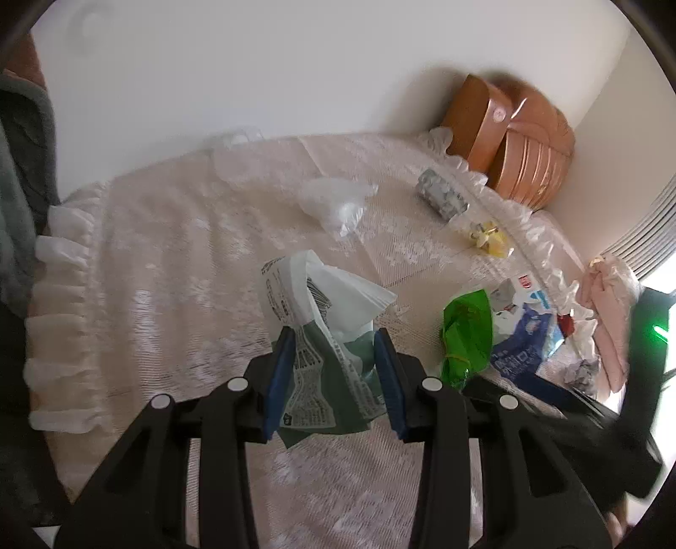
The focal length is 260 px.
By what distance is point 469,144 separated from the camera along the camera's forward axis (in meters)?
0.428

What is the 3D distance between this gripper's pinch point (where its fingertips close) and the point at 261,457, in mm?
109

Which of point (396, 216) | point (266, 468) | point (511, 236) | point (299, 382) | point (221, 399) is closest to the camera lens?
point (221, 399)

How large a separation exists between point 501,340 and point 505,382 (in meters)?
0.069

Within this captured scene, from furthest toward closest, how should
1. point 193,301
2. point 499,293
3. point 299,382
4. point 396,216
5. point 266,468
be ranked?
1. point 396,216
2. point 499,293
3. point 193,301
4. point 266,468
5. point 299,382

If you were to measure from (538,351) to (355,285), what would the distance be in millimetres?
188

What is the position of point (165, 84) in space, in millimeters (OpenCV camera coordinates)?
(-206, -234, 201)

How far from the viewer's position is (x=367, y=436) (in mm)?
172

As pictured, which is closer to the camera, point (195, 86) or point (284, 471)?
point (284, 471)

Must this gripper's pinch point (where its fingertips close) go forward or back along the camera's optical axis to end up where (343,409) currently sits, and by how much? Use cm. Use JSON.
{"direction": "back", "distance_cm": 2.3}

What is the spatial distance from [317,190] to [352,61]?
0.807 ft

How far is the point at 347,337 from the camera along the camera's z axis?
5.02 inches

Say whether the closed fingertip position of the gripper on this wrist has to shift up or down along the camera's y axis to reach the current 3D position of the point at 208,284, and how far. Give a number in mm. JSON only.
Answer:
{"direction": "up", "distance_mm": 27}

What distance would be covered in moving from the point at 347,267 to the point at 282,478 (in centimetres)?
19.4

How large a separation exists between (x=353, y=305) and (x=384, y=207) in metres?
0.212

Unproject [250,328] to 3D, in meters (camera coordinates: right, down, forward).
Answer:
(-0.066, 0.042, 0.196)

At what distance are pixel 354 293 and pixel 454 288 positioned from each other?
18.2 centimetres

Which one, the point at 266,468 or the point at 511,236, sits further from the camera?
the point at 511,236

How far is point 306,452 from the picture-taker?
156 millimetres

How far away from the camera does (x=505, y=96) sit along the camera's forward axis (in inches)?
14.59

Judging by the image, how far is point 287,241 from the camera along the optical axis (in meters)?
0.250

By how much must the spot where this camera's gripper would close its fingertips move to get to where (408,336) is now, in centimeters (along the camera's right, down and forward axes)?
(6.8, 2.0, 9.5)

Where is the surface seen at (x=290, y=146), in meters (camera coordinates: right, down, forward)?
(-0.064, -0.192, 0.351)

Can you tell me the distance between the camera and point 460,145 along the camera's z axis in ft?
1.453

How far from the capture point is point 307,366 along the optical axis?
0.115 meters

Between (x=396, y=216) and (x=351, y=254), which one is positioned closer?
(x=351, y=254)

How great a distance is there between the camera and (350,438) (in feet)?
0.553
